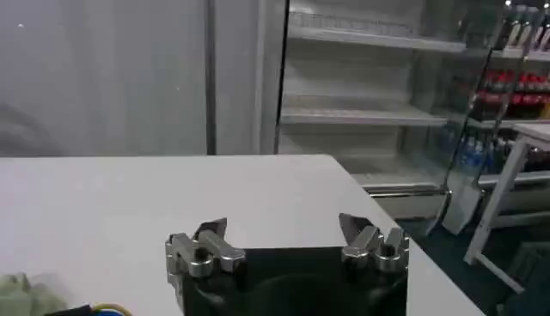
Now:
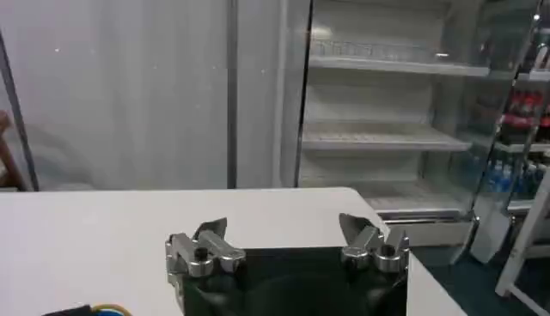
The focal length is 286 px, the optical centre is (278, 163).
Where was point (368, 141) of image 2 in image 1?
[347, 115]
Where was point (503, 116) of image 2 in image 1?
[476, 93]
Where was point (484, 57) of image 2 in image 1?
[461, 34]
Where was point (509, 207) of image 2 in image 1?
[479, 181]
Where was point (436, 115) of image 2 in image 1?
[414, 91]
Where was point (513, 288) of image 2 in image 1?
[481, 256]
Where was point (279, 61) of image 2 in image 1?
[259, 34]
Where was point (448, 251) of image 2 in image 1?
[422, 223]
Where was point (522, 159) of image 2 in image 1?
[493, 135]
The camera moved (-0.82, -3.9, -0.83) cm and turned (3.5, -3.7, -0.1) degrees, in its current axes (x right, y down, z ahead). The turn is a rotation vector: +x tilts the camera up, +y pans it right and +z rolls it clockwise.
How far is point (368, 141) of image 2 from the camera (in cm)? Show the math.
Match in image 1: (347, 115)
Lens distortion: small
Without the rotation = (347, 115) rotated by (-3.5, 3.7, 0.1) degrees = (366, 132)
Parallax in y = 132 - 141 = -9 px, too small to triangulate
Depth by eye: about 135.6 cm
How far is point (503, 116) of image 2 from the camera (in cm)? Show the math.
Match in image 1: (476, 93)
Lens distortion: small
Without the rotation = (476, 93) rotated by (-3.5, 3.7, 0.1) degrees = (502, 109)
Parallax in y = 109 - 116 = -7 px, too small to triangulate
Depth by eye: about 129.1 cm
